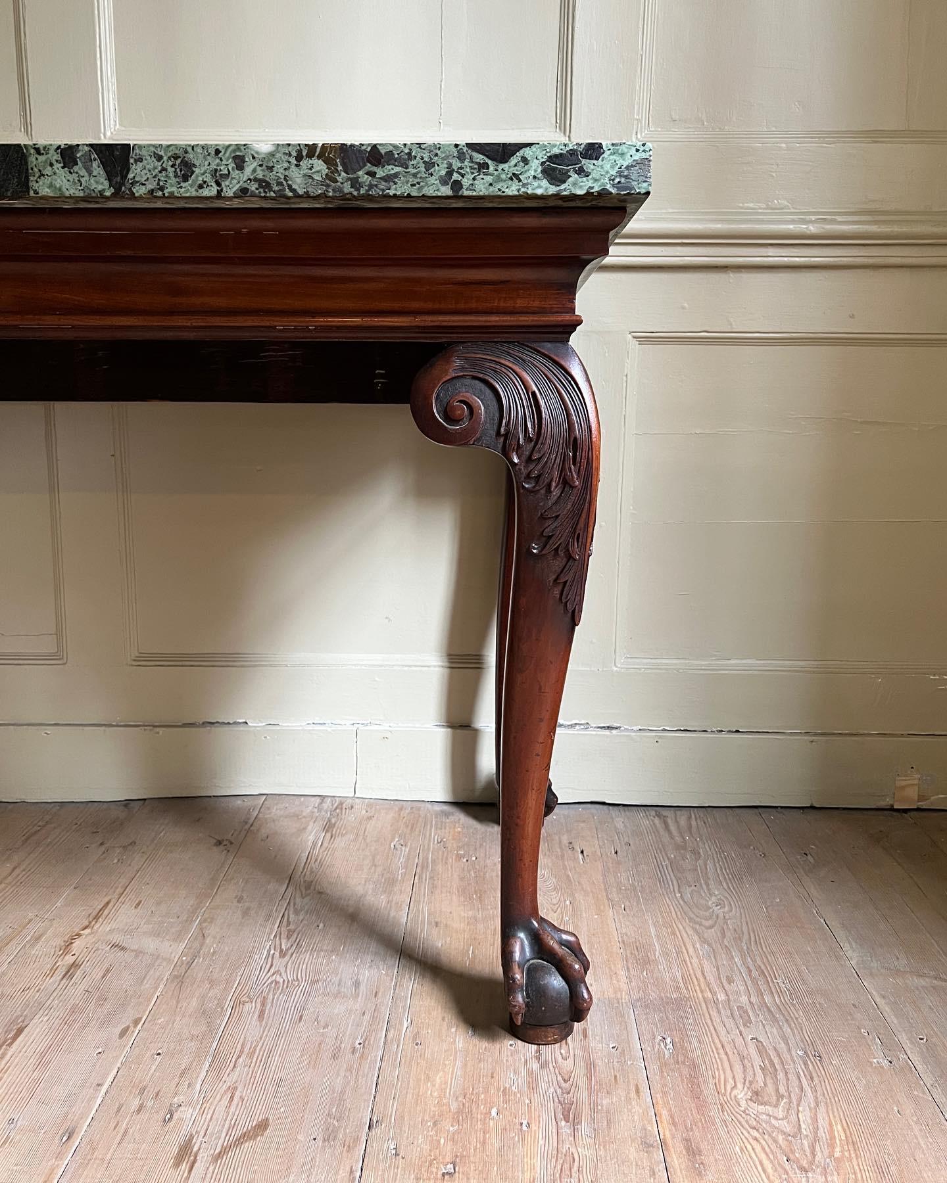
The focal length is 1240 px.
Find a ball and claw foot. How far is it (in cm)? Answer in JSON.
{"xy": [544, 981], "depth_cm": 120.4}
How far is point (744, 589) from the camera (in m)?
1.76
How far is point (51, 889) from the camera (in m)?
1.50
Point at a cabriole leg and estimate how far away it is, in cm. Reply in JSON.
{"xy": [529, 626], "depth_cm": 117.0}
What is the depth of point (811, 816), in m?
1.76
